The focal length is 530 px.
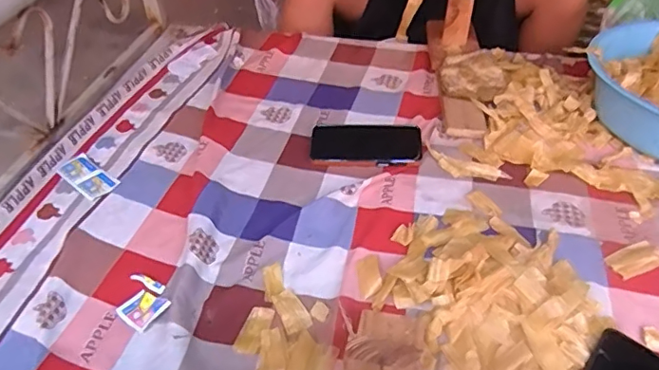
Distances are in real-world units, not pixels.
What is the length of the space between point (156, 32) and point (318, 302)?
693 millimetres

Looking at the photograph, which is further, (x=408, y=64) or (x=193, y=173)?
(x=408, y=64)

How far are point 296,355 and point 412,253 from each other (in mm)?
189

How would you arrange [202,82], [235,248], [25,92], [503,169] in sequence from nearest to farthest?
[235,248] < [503,169] < [202,82] < [25,92]

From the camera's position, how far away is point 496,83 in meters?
0.811

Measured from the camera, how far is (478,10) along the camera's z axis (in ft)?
3.636

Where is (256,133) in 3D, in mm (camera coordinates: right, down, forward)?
(-113, -81, 821)

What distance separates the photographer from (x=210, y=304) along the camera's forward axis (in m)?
0.597

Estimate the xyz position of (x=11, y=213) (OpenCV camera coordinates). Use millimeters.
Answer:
(-407, 37, 675)

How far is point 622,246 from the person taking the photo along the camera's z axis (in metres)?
0.639

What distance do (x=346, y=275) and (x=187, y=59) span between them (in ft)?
1.812

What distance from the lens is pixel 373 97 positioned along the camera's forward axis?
0.879 meters

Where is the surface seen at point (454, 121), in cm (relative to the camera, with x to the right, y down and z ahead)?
(19.1, -9.7, 80.6)

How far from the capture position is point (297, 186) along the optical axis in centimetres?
73.4

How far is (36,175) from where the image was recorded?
0.722m

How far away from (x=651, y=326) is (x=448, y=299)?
0.215 meters

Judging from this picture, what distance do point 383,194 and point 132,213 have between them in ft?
1.099

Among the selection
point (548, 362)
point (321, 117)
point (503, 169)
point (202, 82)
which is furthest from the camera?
point (202, 82)

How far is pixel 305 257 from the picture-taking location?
2.115 ft

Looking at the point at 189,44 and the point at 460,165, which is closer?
the point at 460,165

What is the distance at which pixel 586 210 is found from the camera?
68.4 cm

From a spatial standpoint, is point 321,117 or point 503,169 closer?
point 503,169

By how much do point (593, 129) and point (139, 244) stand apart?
0.662 meters
